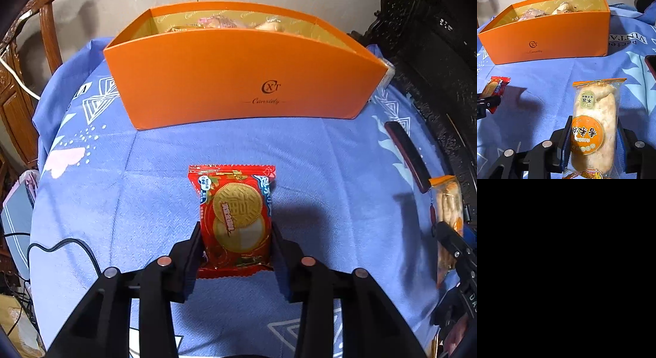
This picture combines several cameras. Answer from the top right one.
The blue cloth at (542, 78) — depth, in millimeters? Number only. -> 294
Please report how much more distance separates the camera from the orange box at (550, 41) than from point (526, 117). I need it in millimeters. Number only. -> 40
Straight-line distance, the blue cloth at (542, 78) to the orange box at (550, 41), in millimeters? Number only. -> 83
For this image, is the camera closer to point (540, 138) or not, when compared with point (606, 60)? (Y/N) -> Y
